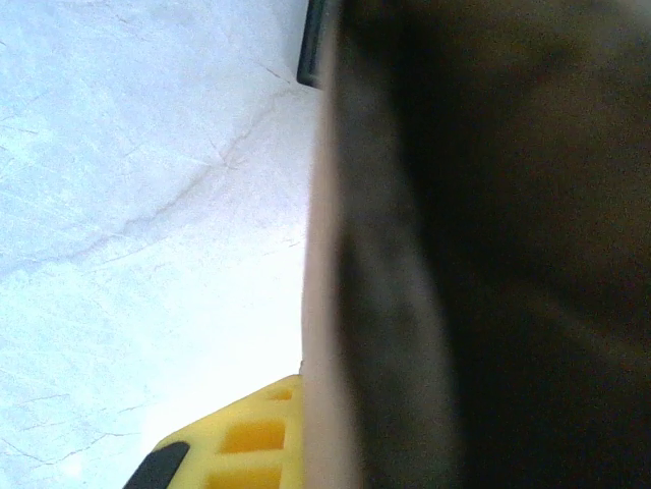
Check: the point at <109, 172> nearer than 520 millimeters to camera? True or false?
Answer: true
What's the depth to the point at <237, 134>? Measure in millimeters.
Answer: Relative to the camera, the point at <237, 134> sits at a depth of 259 millimeters.
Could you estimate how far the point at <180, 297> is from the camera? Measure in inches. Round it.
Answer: The point at <180, 297> appears at a camera distance of 10 inches.
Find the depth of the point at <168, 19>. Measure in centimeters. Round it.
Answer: The estimated depth of the point at <168, 19> from the camera is 24 centimeters.
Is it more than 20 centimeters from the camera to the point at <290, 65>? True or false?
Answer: true
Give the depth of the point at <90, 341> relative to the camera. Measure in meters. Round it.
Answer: The point at <90, 341> has a depth from the camera of 0.24 meters.
